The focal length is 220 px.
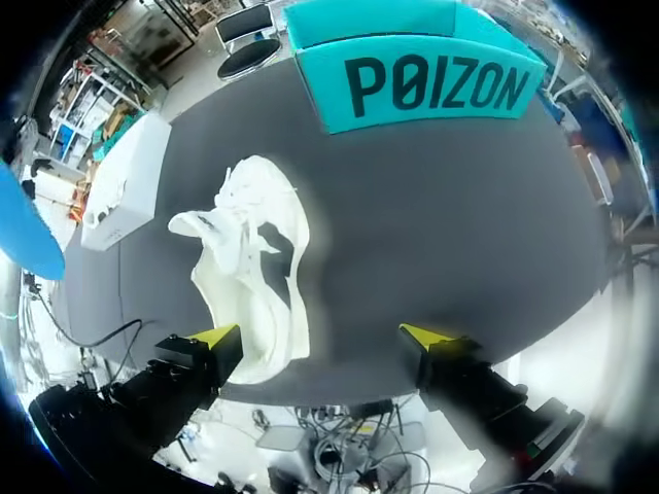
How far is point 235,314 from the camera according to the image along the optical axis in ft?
0.664

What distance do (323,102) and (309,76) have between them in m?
0.050

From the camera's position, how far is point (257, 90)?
373 millimetres

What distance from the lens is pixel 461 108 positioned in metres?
0.240

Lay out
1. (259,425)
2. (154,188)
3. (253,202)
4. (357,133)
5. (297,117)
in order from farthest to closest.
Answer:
(259,425) > (154,188) > (297,117) > (357,133) > (253,202)

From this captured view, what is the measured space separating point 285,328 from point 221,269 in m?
0.094

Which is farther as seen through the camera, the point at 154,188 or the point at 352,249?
the point at 154,188

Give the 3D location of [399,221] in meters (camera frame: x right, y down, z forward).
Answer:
(0.098, -0.035, 0.266)

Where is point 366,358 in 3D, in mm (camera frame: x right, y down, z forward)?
(56, 139, 248)

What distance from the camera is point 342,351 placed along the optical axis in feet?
0.842

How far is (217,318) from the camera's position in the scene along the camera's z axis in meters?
0.204

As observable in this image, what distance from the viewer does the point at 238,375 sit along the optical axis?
17.2 cm

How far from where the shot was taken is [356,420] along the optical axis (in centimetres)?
77.3

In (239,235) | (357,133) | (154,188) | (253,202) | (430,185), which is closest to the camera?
(239,235)

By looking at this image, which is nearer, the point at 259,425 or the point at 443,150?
the point at 443,150

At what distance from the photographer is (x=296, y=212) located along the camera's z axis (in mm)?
270

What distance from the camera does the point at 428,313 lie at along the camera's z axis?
240 millimetres

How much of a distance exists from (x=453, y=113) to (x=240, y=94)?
17.60 inches

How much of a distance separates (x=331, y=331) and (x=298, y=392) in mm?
108

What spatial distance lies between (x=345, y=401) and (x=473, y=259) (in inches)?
10.08

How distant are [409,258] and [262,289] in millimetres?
177

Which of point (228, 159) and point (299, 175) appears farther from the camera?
point (228, 159)

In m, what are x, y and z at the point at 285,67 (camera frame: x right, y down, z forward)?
(-0.086, -0.426, 0.372)
